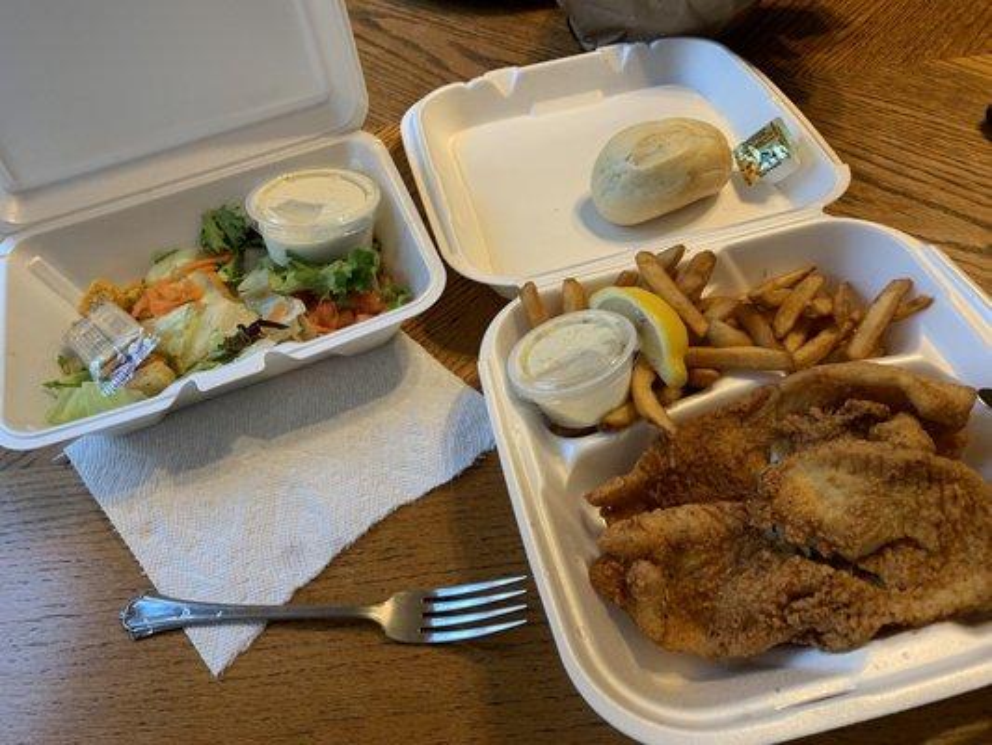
From this vantage point, how far off is the open container lid located at x=555, y=142? [m] Leave out the unit.
Answer:
0.699
The bread roll located at x=657, y=168 and the point at x=682, y=321: which one is nearer to the camera?
Answer:
point at x=682, y=321
What depth would a depth sensor at the camera report for the white paper napkin located at x=281, y=475? [m] Leave out the unit.
Answer:
0.540
How much more depth does the point at x=821, y=62 have than the fried fish fillet located at x=801, y=516? [m] Leave out the unit.
Answer:
0.307
How far from the camera would you say the metal fork located at x=389, y=613 is? [m] Leave out the unit.
Answer:
0.483
camera to the point at x=862, y=120 distance pls
[m] Leave out the unit.
Answer:
0.687
I need the actual distance from the open container lid located at x=555, y=142 to the bread roll located at x=657, y=168, not the on-screen one. [m] Leave out the unit.
Answer:
0.109
